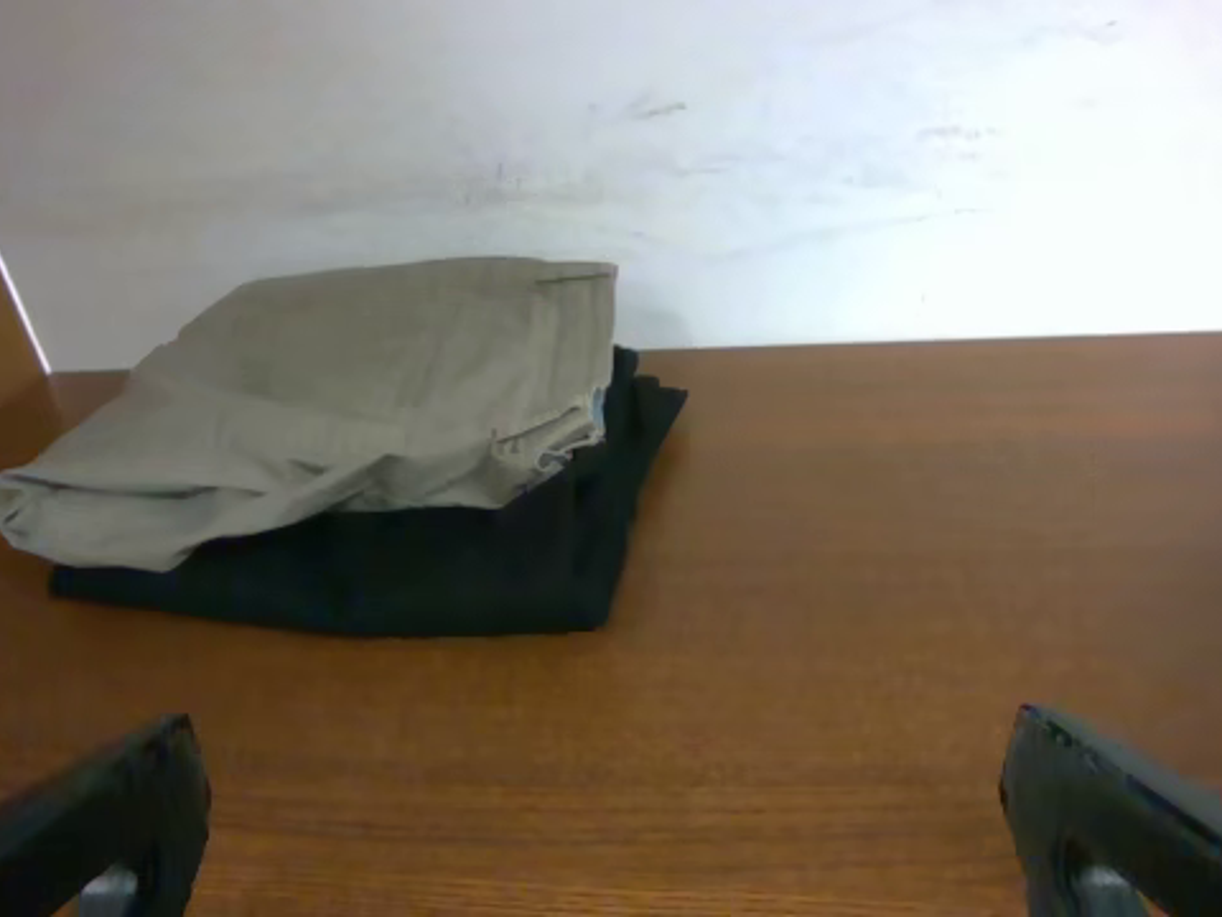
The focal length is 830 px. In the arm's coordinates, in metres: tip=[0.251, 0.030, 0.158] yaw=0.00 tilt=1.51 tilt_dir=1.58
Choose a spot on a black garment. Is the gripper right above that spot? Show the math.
Black garment: pixel (441, 571)
Spot straight below the gripper: below the image
Error right in the image ≈ -0.084 m
Error up in the image ≈ 0.223 m
Image right, in the arm's axes = (cos(yaw), sin(yaw)) = (cos(0.00), sin(0.00)) = (1.000, 0.000)
Image up, in the arm's axes = (-sin(yaw), cos(yaw)) = (0.000, 1.000)
Move = error right × image right + error up × image up = -0.084 × (1.000, 0.000) + 0.223 × (0.000, 1.000) = (-0.084, 0.223) m
New position = tip + move = (0.251, 0.030) + (-0.084, 0.223) = (0.167, 0.253) m
Distance to move = √((-0.084)² + 0.223²) = 0.238 m
Lined up (within 0.02 m)? 0.238 ≥ 0.02, so no
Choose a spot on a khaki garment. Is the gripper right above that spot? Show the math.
Khaki garment: pixel (372, 385)
Spot straight below the gripper: below the image
Error right in the image ≈ -0.137 m
Error up in the image ≈ 0.342 m
Image right, in the arm's axes = (cos(yaw), sin(yaw)) = (cos(0.00), sin(0.00)) = (1.000, 0.000)
Image up, in the arm's axes = (-sin(yaw), cos(yaw)) = (0.000, 1.000)
Move = error right × image right + error up × image up = -0.137 × (1.000, 0.000) + 0.342 × (0.000, 1.000) = (-0.137, 0.342) m
New position = tip + move = (0.251, 0.030) + (-0.137, 0.342) = (0.114, 0.372) m
Distance to move = √((-0.137)² + 0.342²) = 0.368 m
Lined up (within 0.02 m)? 0.368 ≥ 0.02, so no
